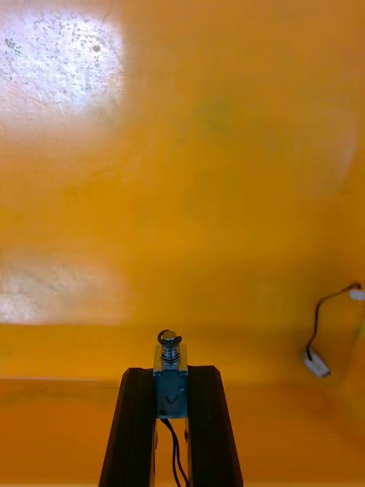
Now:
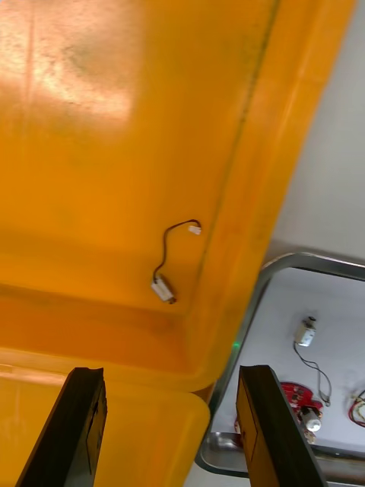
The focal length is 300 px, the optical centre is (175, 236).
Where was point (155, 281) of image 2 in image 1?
[309, 358]
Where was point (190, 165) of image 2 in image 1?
[352, 223]
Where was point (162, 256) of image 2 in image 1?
[313, 326]
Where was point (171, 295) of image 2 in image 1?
[327, 369]
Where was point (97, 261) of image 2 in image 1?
[237, 342]
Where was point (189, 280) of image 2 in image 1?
[344, 347]
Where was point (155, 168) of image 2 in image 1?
[309, 233]
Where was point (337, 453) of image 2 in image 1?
out of view
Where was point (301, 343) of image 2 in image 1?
out of view
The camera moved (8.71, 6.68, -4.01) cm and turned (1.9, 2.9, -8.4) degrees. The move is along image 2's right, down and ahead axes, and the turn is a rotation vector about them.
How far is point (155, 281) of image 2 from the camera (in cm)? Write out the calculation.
In image 1: (309, 358)
Lens distortion: small
Without the rotation = (309, 358) rotated by (-1.9, -2.9, 8.4) degrees = (273, 384)
Shift in x = 273 - 155 = 118 px
Pixels from centre = 273 - 175 = 98 px
Depth = (focal length * move right - pixels from centre * move ahead) / shift = (300 * 8.71 - 98 * (-4.01)) / 118 = (2613 - (-392.98)) / 118 = 3005.98 / 118 = 25.5 cm
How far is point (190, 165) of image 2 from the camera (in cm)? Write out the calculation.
In image 1: (352, 223)
Lens distortion: small
Without the rotation = (352, 223) rotated by (-1.9, -2.9, 8.4) degrees = (332, 257)
Shift in x = 332 - 190 = 142 px
Pixels from centre = 332 - 175 = 157 px
Depth = (focal length * move right - pixels from centre * move ahead) / shift = (300 * 8.71 - 157 * (-4.01)) / 142 = (2613 - (-629.57)) / 142 = 3242.57 / 142 = 22.8 cm
